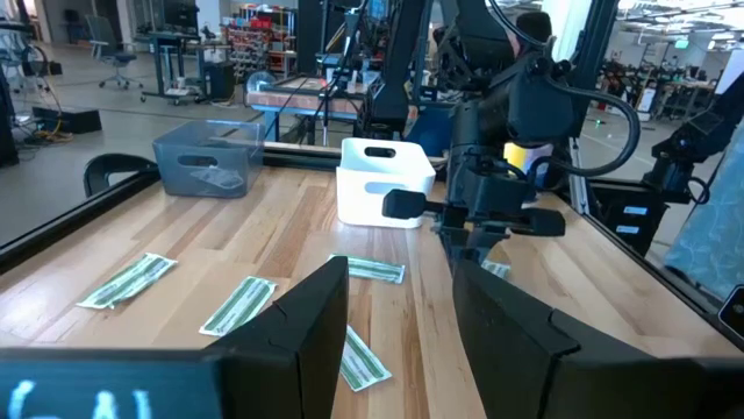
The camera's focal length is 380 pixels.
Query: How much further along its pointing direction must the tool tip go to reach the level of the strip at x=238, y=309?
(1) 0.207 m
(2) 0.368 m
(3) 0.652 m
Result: 1
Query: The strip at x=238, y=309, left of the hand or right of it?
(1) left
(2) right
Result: 1
